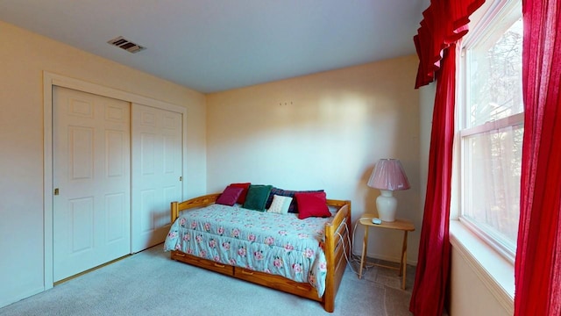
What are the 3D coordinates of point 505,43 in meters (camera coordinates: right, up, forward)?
(1.10, 0.56, 1.04)

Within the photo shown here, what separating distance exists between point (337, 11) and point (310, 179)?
201cm

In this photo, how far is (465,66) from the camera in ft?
4.88

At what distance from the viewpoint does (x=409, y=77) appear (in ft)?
8.38

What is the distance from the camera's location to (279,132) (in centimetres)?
331

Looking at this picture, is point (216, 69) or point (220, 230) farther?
point (216, 69)

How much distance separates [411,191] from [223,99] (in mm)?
3190

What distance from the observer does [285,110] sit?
10.7ft

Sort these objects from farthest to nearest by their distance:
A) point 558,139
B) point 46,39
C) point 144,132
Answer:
point 144,132 > point 46,39 > point 558,139

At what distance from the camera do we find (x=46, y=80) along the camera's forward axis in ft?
6.98

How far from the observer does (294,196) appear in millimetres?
2979

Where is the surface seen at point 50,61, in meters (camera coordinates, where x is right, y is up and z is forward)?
(-2.32, 0.97, 2.16)

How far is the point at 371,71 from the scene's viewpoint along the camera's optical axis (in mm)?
2732

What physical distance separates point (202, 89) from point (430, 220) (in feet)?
12.0

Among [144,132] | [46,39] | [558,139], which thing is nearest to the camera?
[558,139]

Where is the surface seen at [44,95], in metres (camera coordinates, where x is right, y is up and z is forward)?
(-2.33, 0.62, 2.11)

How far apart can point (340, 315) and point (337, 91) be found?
2503 mm

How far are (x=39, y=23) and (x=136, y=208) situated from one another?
7.08 feet

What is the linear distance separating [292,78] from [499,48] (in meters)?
2.38

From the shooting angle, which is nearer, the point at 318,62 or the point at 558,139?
the point at 558,139

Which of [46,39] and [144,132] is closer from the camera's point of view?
[46,39]

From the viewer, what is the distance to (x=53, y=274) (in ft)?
7.20

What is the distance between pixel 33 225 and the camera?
2066 millimetres
